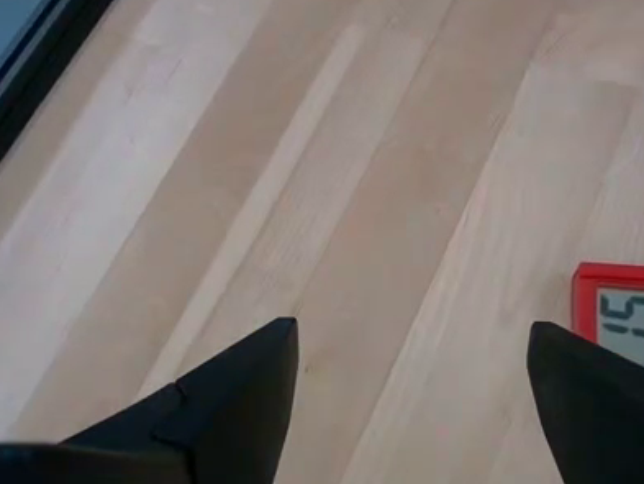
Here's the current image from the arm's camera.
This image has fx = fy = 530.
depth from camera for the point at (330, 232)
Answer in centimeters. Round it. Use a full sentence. The range from the camera to the point at (330, 232) is 23 cm.
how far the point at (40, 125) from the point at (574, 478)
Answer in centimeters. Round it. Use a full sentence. The distance from the point at (40, 125) to the point at (574, 478) is 31 cm.
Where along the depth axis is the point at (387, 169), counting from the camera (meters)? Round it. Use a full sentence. From the viewpoint of this photo, the point at (387, 169) is 0.24 m away.
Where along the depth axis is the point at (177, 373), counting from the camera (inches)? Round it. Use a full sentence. The point at (177, 373) sits 9 in from the camera.
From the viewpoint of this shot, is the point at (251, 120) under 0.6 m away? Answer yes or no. yes
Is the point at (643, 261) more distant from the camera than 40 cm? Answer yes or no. no
